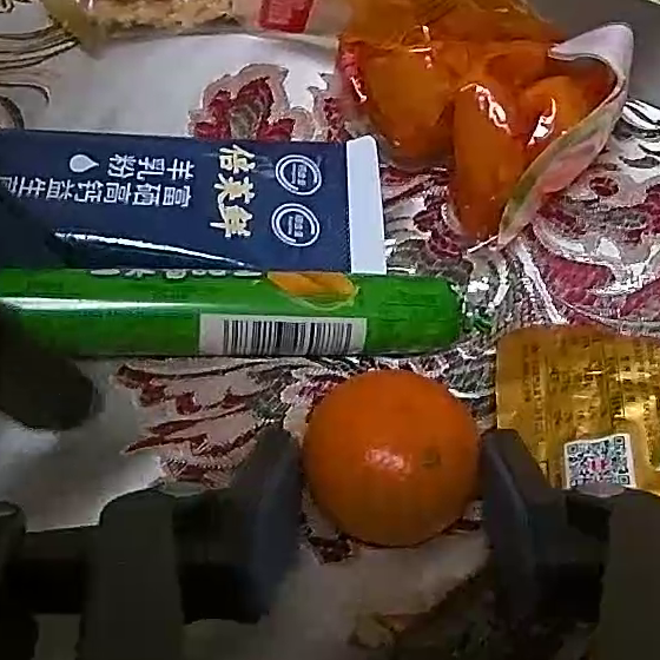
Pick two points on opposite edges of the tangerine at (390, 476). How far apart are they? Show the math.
Physical size ≈ 3.0 cm
Edges: (390, 369), (390, 546)
Size in the image = 546 − 369 = 177 px
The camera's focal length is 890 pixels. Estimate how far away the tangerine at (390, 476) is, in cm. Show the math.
Depth = focal length × physical size ÷ size in the image = 890 × 3.0 ÷ 177 = 15.1 cm
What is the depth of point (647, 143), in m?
0.232
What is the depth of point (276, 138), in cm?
22.6
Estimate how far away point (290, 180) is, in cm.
21.2
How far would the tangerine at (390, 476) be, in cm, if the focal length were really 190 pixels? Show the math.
Depth = focal length × physical size ÷ size in the image = 190 × 3.0 ÷ 177 = 3.2 cm
